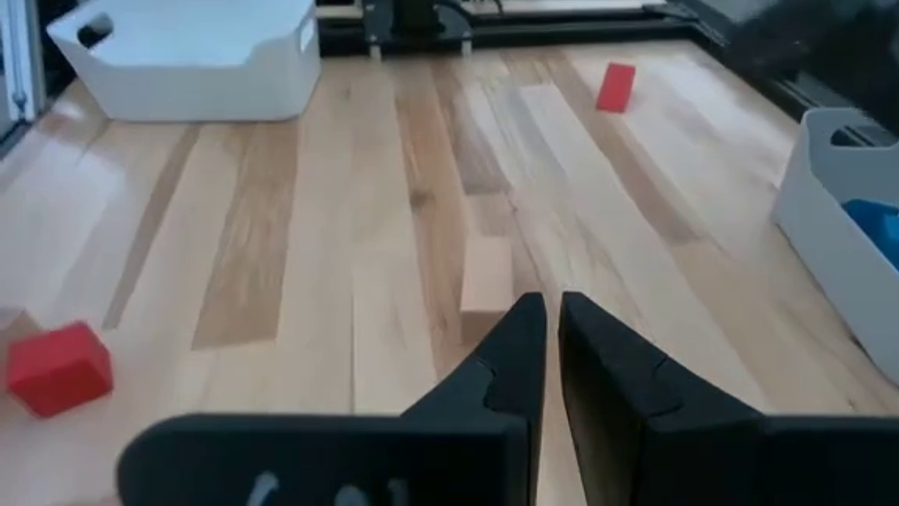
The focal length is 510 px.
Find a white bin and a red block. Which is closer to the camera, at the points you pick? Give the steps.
White bin: at (175, 83), depth ≈ 43.9 cm
Red block: at (60, 359), depth ≈ 24.3 cm
Comparison: 24.3 < 43.9
Closer: red block
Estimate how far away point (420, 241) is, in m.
0.360
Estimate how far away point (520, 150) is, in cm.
45.8
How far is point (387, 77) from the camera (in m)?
0.555
